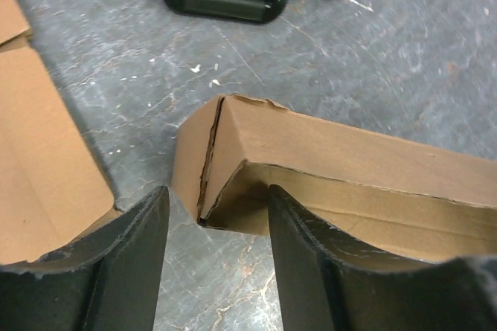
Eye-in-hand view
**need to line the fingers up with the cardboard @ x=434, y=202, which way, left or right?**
The answer is right.

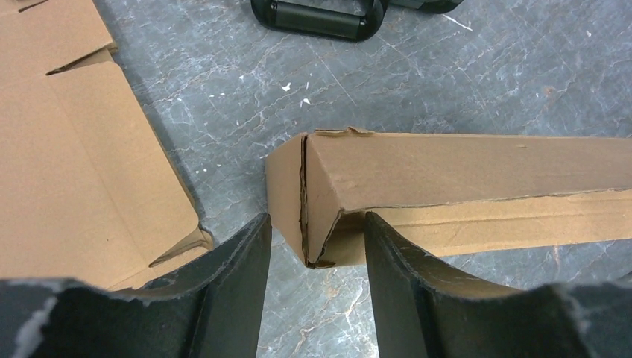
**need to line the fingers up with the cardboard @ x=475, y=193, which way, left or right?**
The answer is right.

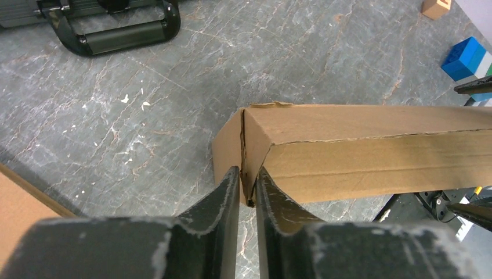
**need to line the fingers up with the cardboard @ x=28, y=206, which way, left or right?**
The answer is left.

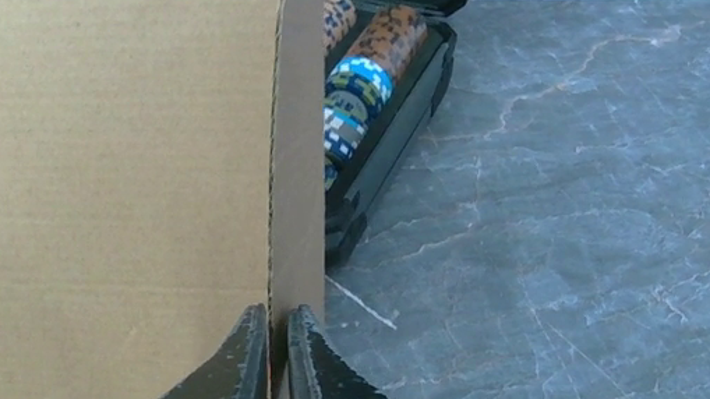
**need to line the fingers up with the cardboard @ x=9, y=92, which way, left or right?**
The answer is left.

